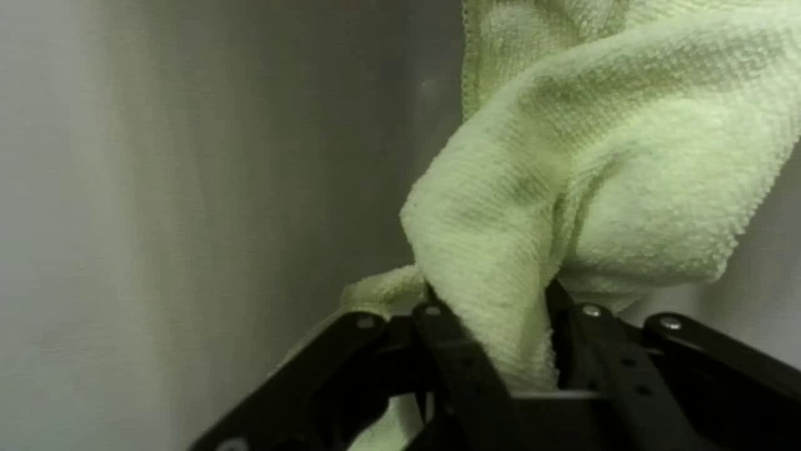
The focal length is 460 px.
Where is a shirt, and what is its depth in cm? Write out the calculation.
Location: (650, 207)
Edge pixels: (463, 121), (745, 229)
Size in the image = √((745 − 463)² + (229 − 121)²) = 302 px
True size ≈ 7.9 cm
Depth = focal length × true size ÷ size in the image = 460 × 7.9 ÷ 302 = 12.0 cm
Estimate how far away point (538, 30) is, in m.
0.14
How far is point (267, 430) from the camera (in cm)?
8.4
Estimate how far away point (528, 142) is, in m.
0.13
